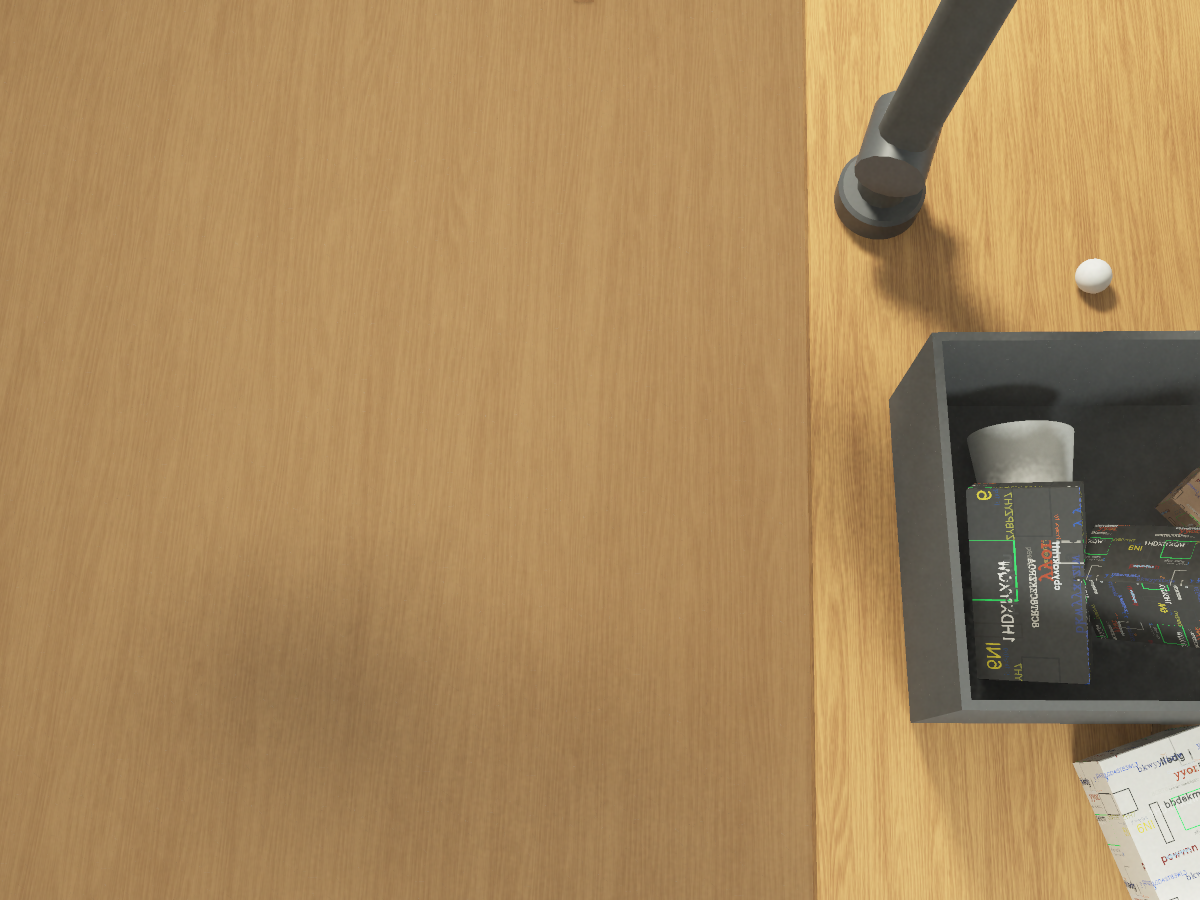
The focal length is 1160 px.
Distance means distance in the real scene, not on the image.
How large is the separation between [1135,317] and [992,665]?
390 mm

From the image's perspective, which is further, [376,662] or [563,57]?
[563,57]

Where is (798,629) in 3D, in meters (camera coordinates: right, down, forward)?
(0.317, 0.287, 1.850)

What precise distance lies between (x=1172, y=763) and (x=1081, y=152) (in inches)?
23.69

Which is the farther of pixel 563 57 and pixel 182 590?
pixel 563 57

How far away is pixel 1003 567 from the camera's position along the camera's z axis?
0.96 metres

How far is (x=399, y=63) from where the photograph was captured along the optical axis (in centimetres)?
217.1

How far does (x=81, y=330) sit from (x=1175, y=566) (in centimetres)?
180.1

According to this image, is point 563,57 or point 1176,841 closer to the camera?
point 1176,841

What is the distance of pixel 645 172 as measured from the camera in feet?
6.86

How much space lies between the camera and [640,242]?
6.729 ft

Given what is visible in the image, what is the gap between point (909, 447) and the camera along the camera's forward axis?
101.9 cm

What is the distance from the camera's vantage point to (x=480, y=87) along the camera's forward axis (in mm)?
2151

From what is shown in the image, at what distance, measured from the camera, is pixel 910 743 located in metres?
1.01

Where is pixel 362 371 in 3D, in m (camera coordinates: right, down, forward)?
(-0.410, -0.136, 1.999)

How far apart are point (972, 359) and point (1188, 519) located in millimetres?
255

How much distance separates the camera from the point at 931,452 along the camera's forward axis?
0.94m
